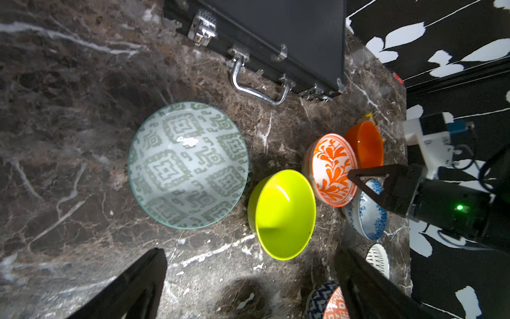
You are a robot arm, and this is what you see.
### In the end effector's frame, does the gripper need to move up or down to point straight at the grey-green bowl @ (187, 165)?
It's down.

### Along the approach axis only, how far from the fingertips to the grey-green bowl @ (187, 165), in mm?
Roughly 125 mm ahead of the tips.

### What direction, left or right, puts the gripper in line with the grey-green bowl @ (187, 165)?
Hmm, left.

